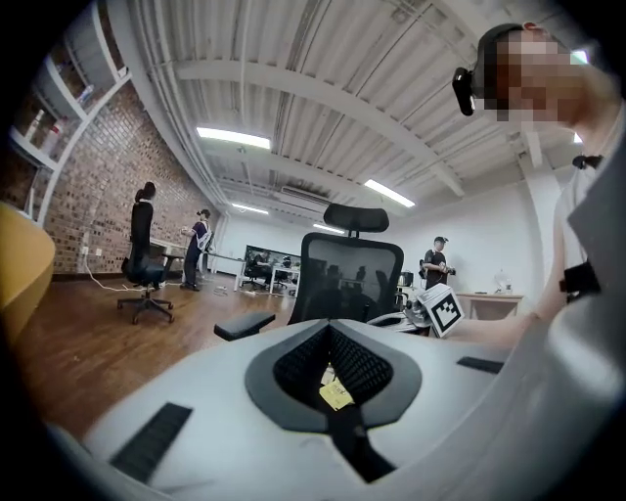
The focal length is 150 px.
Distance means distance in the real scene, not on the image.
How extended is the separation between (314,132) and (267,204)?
267.5 centimetres

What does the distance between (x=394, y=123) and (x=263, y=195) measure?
3597 millimetres

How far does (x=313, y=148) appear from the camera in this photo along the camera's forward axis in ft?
7.895

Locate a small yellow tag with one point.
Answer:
(335, 394)

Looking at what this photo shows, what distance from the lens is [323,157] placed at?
260.2 cm

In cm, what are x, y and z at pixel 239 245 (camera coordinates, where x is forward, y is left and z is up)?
(408.3, 247.4, 2.5)

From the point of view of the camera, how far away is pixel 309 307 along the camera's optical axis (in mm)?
622

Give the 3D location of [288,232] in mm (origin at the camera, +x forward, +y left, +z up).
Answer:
(4579, 1070, 428)

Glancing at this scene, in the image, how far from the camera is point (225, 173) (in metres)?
3.285

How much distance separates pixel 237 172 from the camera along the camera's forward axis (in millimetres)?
3227

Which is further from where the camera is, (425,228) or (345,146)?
(425,228)

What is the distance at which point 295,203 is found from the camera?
13.253 ft

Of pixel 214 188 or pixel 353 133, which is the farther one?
pixel 214 188

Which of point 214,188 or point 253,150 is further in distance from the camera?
point 214,188

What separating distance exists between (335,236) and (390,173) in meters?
2.712

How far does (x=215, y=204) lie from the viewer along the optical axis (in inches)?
151.24

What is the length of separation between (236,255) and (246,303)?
230.7 cm

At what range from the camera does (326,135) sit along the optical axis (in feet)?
6.823

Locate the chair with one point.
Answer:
(348,279)
